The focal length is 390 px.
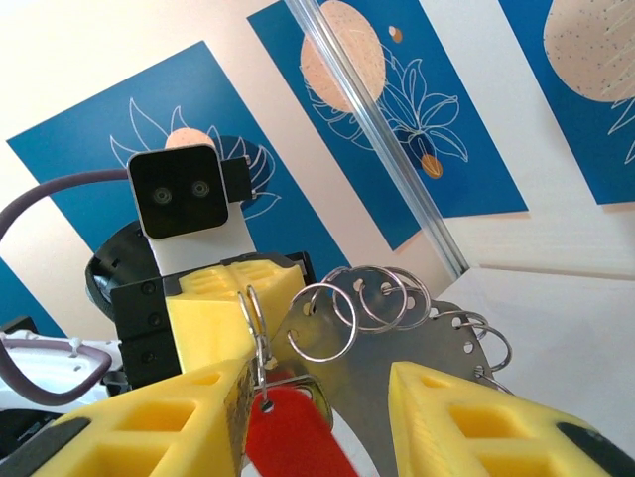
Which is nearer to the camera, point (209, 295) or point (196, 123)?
point (209, 295)

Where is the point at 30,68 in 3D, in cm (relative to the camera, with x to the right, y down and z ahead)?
(-51.5, -30.7, 69.7)

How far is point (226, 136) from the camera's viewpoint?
2.666 ft

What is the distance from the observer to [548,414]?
0.217 feet

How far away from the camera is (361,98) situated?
0.886 metres

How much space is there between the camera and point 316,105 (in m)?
0.877

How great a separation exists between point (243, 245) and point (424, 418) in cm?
15.0

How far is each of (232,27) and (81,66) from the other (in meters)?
0.305

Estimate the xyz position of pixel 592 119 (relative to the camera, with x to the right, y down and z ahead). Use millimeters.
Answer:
(375, -160, 522)

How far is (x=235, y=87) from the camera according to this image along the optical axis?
2.690ft

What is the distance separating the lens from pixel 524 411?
0.220 ft

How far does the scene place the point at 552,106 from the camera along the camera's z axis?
55.7 cm

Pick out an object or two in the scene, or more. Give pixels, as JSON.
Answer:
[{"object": "red key", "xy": [289, 430]}]

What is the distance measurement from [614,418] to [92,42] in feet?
3.264

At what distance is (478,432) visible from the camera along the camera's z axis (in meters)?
0.072

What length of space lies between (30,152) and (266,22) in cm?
53.4

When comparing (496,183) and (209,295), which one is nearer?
(209,295)

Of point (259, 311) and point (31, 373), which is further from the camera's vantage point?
point (31, 373)
